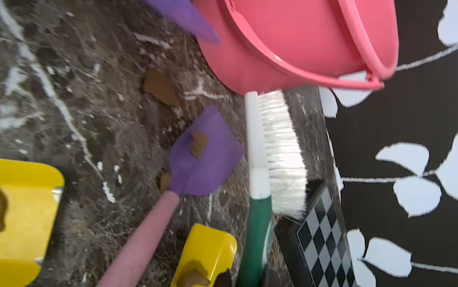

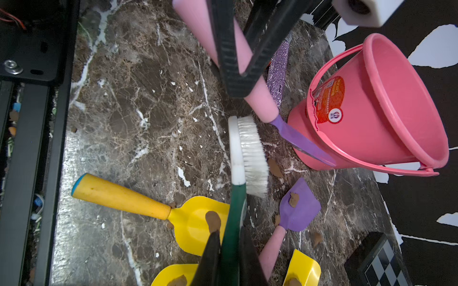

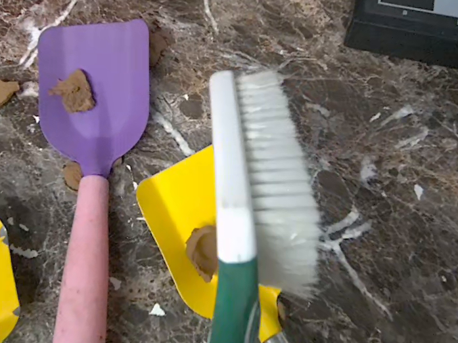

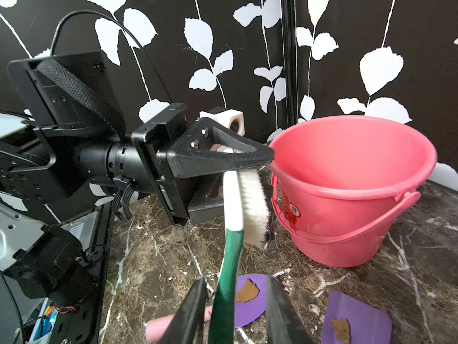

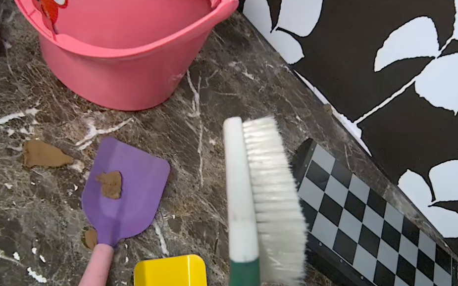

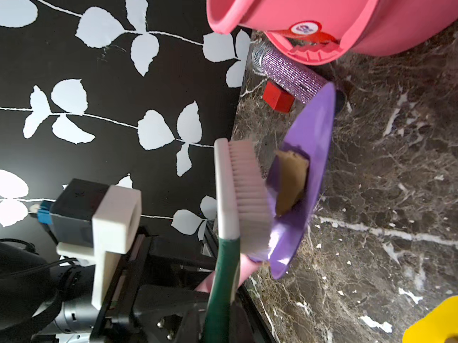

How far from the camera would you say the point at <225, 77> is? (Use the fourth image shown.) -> 25.5 in from the camera.
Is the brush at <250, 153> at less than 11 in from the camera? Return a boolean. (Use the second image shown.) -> true
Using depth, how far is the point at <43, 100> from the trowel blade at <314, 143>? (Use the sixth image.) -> Estimated: 25.4 in.
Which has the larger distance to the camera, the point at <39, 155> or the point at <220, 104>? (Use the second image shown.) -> The more distant is the point at <220, 104>.
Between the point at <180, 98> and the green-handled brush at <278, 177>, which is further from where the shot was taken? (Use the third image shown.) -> The point at <180, 98> is further.
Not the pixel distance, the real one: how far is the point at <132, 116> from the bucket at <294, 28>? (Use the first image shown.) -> Close to 6.5 in.
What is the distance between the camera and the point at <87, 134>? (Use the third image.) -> Roughly 10.7 in.
